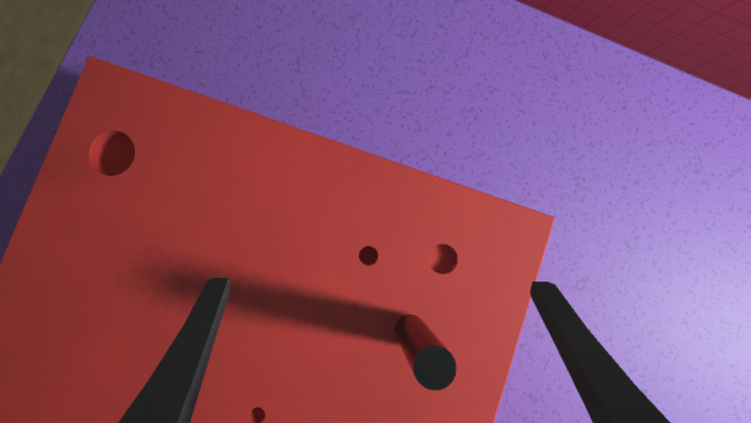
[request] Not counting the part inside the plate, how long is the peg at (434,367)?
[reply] 5 centimeters
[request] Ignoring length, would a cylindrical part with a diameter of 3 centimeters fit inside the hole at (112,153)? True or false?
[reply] false
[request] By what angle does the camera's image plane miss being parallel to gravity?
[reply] 86 degrees
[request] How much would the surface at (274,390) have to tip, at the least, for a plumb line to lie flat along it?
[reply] 90 degrees
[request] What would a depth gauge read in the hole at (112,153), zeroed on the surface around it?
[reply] 1 centimeter
